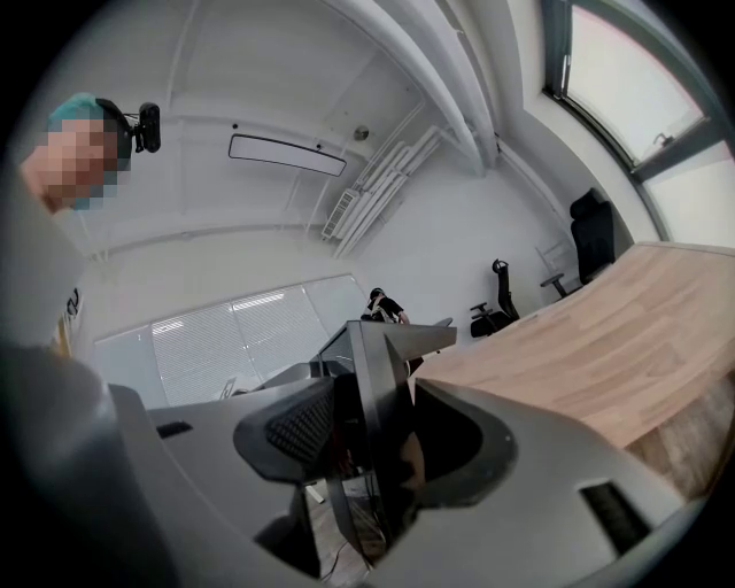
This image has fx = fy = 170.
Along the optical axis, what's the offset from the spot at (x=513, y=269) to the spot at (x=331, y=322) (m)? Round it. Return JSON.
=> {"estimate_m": 0.8}
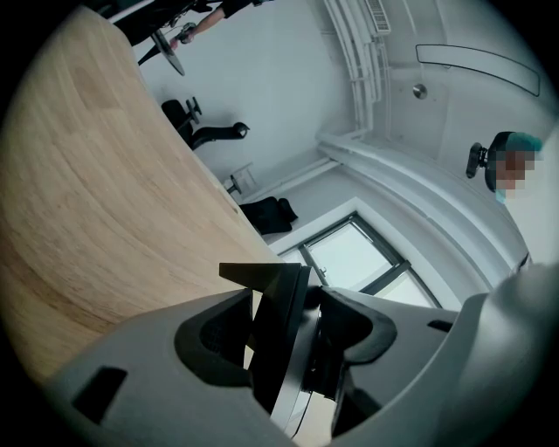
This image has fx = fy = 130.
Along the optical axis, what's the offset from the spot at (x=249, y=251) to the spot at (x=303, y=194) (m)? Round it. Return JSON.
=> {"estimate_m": 1.6}
